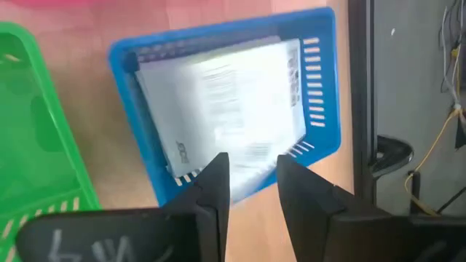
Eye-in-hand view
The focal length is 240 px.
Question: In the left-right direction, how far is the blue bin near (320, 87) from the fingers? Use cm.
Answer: Right 6.1 cm

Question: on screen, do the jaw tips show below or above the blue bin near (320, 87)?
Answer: Below

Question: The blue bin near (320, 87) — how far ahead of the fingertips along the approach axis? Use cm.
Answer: 10.3 cm

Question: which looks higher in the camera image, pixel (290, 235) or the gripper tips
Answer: The gripper tips

